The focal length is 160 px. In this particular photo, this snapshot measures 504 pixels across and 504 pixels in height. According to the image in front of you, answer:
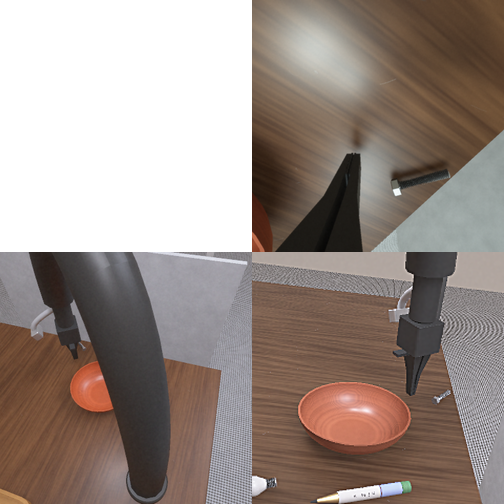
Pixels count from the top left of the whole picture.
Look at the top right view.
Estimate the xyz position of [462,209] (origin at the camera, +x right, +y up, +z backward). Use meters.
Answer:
(0.251, -0.248, -0.481)

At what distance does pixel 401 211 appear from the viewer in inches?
6.39

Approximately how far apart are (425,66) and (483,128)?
0.223 ft

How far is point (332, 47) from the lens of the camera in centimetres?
10.3

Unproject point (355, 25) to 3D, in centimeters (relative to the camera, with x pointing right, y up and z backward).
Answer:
(-1.4, 6.1, -9.8)

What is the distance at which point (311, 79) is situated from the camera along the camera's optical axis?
11.0cm

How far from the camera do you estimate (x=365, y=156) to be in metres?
0.14

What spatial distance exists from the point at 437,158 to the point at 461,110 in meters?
0.04

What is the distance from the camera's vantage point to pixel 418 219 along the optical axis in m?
0.61

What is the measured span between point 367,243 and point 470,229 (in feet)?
1.28

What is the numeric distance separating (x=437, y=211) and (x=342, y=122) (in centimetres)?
56.8

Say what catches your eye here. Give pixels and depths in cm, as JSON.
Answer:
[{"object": "bolt", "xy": [416, 181], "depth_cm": 13.6}]

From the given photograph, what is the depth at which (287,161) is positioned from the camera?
0.449 feet

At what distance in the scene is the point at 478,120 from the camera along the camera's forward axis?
124 millimetres

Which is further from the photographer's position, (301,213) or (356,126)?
(301,213)

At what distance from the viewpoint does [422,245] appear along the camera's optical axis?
0.53m
